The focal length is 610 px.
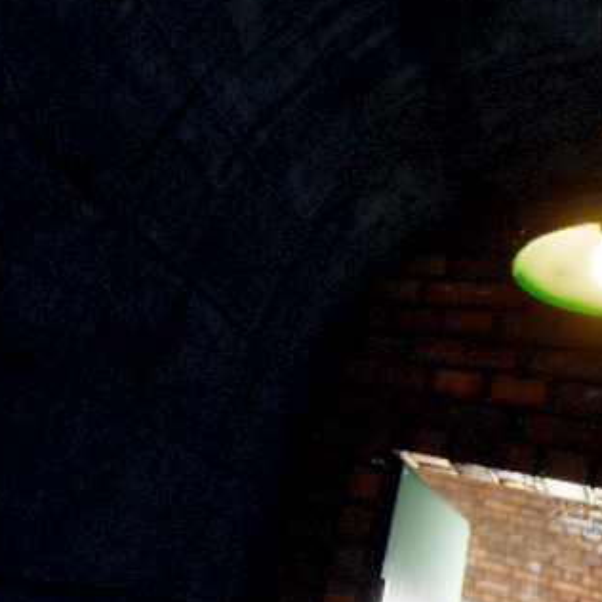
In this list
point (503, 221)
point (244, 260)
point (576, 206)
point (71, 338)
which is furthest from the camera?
point (503, 221)

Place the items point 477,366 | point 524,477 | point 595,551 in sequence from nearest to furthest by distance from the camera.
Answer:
point 524,477 < point 477,366 < point 595,551

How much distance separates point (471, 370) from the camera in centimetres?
183

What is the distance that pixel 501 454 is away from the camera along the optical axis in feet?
5.48

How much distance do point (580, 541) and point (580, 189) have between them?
15.6ft

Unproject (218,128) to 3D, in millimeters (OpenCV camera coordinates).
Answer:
(-189, -382, 1329)

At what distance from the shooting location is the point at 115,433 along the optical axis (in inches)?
48.3

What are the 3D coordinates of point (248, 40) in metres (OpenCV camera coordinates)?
(-0.12, -0.55, 1.28)

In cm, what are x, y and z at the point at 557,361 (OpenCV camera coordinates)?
(70, 16, 176)

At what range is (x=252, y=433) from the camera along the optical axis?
1.72 metres

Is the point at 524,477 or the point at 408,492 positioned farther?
the point at 408,492

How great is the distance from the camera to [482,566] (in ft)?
19.5

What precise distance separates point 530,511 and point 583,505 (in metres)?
0.45

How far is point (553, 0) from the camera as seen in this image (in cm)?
144

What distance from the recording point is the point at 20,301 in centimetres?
100

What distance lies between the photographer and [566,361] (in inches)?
68.8

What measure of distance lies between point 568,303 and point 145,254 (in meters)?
1.10

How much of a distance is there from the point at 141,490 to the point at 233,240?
617 millimetres

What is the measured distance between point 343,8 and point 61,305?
0.89m

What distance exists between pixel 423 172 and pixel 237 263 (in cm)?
69

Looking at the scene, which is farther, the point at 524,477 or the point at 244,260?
the point at 524,477

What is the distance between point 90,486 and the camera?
3.85 feet
